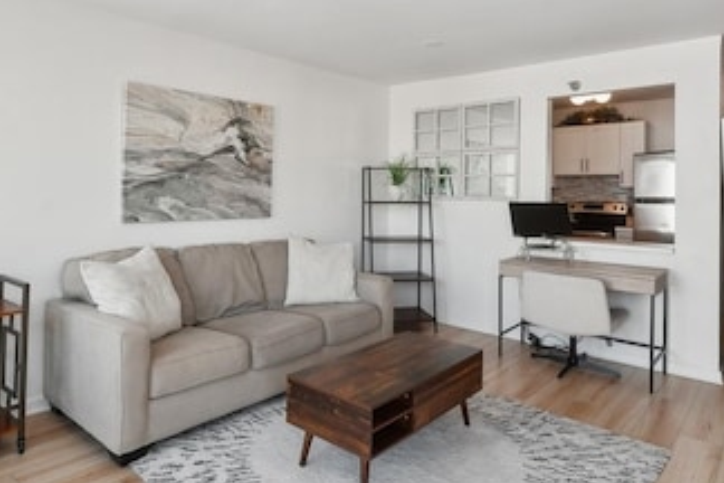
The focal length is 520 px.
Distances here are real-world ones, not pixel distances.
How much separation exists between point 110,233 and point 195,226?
61 centimetres

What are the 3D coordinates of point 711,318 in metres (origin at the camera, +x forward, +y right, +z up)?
(3.78, 2.39, -0.49)

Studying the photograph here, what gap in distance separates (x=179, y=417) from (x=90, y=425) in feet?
1.39

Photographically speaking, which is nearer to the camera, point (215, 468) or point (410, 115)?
point (215, 468)

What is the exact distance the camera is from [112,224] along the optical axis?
3263mm

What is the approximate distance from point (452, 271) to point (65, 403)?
3395 mm

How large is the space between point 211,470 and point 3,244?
1.67 m

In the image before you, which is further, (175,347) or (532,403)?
(532,403)

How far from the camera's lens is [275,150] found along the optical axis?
422 cm

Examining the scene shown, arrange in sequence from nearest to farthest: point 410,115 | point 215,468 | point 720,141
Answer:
point 215,468
point 720,141
point 410,115

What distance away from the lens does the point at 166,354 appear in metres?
2.63

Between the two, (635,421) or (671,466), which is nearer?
(671,466)

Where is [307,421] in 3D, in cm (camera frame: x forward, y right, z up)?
(244, -26, -79)

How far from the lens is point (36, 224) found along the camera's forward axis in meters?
2.90

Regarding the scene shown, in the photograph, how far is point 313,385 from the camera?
243 centimetres

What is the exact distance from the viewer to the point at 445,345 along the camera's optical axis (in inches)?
120

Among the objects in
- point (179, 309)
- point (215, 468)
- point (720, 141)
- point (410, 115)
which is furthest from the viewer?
point (410, 115)

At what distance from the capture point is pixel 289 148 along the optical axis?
14.2ft

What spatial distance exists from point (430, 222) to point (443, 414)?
2548 mm

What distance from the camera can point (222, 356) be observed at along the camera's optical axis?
281cm

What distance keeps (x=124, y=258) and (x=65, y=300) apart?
383 millimetres

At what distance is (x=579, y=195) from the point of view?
244 inches

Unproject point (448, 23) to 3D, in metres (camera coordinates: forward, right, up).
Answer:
(3.31, 0.55, 1.46)
